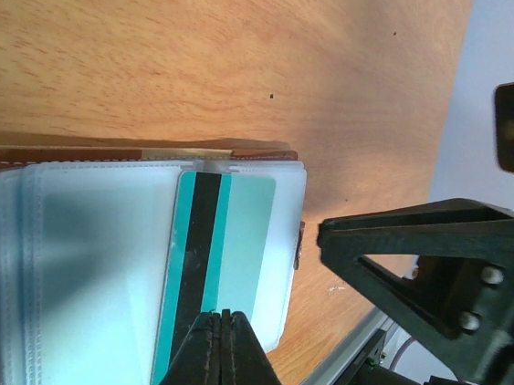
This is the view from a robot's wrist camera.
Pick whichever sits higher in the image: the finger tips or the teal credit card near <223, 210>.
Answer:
the teal credit card near <223, 210>
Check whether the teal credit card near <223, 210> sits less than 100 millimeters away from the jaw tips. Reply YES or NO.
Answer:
YES
